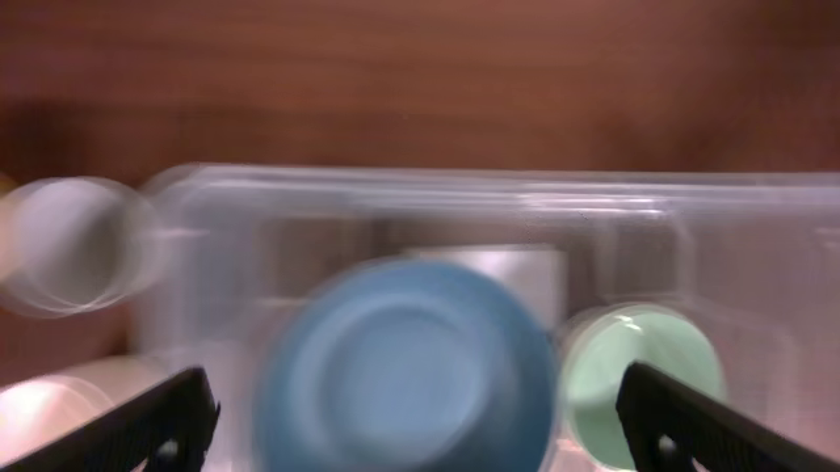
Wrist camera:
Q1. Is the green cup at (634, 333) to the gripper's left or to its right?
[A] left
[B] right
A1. B

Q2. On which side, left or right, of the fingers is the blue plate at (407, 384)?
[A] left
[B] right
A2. A

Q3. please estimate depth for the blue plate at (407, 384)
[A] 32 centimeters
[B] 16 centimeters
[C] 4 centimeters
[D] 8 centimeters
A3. A

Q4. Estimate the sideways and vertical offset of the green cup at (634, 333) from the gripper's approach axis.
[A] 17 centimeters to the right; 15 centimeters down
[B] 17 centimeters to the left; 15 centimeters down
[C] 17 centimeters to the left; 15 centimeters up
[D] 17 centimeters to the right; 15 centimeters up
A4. A

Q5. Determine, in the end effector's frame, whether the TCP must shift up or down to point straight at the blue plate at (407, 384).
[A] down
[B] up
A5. A

